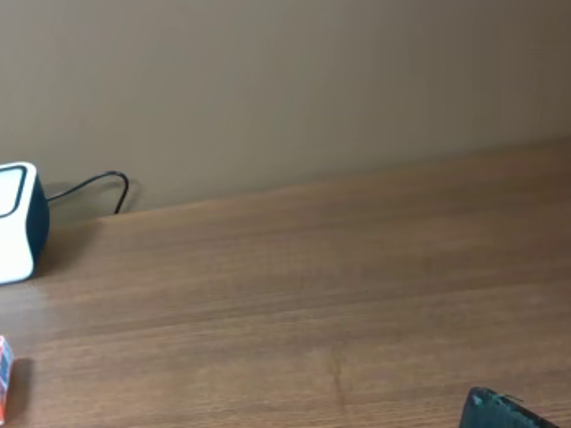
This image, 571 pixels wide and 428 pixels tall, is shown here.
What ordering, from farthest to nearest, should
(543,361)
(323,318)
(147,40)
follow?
1. (147,40)
2. (323,318)
3. (543,361)

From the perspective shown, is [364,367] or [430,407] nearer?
[430,407]

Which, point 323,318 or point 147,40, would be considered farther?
point 147,40

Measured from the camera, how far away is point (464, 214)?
52.5 cm

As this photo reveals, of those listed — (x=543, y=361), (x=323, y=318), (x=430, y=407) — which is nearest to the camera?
(x=430, y=407)

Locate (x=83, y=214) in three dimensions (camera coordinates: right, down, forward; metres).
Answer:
(-0.251, 0.001, 0.633)

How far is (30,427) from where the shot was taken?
0.33 meters

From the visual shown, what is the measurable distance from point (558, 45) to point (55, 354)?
60.5cm

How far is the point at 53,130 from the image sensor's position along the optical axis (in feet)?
1.92

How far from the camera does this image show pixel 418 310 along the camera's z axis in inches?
16.03

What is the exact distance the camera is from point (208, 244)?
531 mm

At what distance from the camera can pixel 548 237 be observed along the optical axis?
1.558 ft

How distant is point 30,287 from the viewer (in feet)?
1.62

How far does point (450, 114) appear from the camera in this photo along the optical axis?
25.48 inches

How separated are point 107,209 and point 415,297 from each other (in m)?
0.39

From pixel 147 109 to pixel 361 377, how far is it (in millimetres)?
387

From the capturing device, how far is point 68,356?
395mm

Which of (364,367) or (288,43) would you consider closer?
(364,367)

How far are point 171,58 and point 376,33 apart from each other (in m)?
0.22

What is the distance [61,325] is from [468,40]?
0.51 m

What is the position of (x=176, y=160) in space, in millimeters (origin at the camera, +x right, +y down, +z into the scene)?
(-130, -64, 623)

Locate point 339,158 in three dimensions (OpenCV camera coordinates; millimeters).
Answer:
(61, -66, 652)

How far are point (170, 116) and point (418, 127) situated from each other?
0.944 ft
